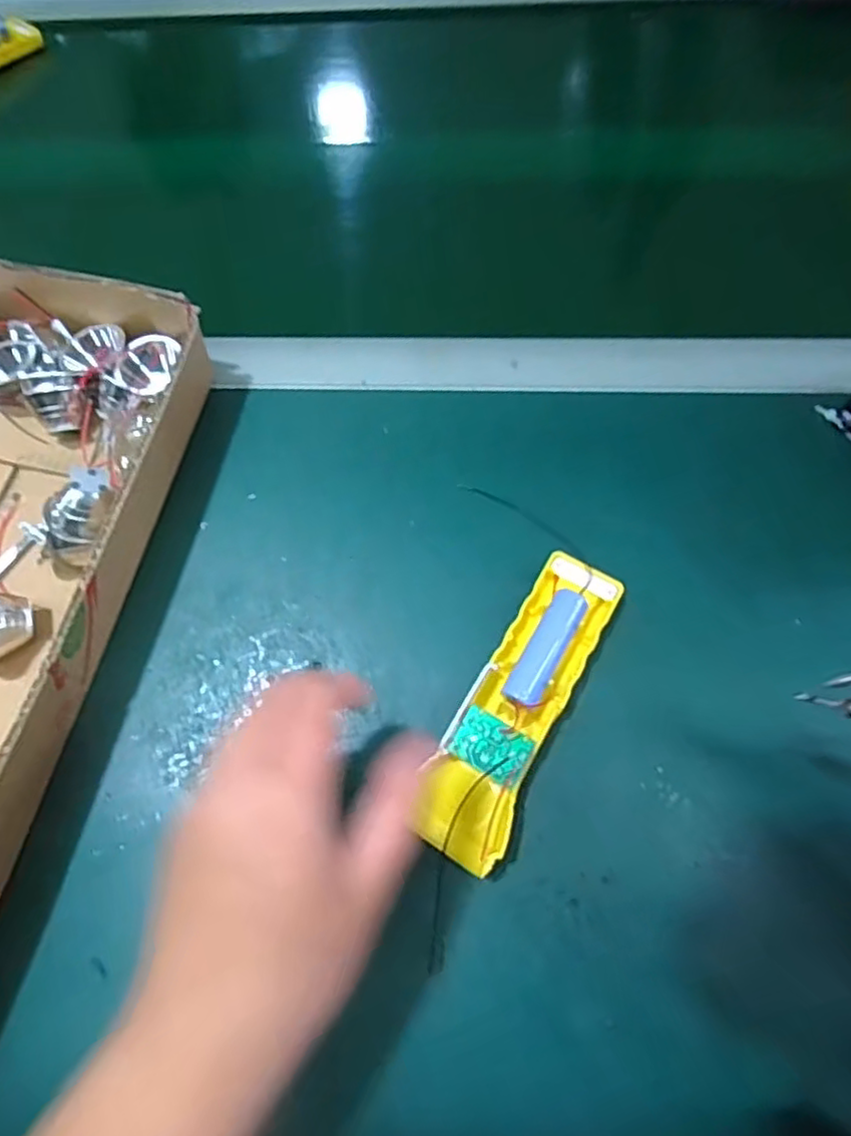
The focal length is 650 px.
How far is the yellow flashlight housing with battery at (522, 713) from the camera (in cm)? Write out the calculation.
Edges: (581, 561), (448, 859)
Actual size ≈ 16.8 cm
Apparent size = sqrt((581 - 448)^2 + (859 - 561)^2) = 326 px
Depth = focal length * actual size / apparent size = 650 * 16.8 / 326 = 33.5 cm
